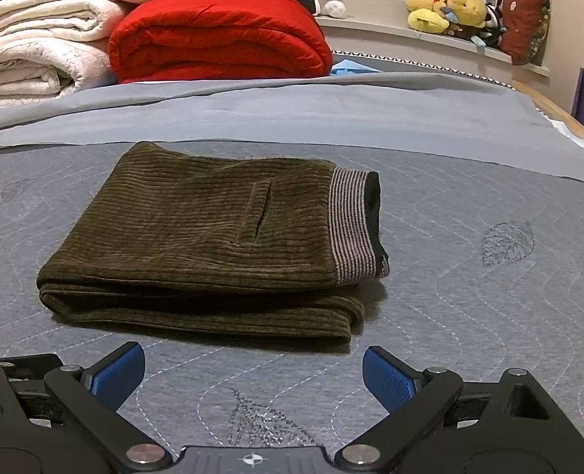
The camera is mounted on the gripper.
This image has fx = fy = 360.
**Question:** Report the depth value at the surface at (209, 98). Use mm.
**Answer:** The depth is 773 mm.

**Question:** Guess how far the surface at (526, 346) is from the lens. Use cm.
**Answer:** Around 30 cm.

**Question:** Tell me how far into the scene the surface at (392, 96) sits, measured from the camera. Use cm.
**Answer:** Around 83 cm.

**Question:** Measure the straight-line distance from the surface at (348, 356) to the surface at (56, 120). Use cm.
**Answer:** It comes to 84 cm.

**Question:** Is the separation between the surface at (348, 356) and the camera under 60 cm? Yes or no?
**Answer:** Yes

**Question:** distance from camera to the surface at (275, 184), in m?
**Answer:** Depth: 0.38 m.

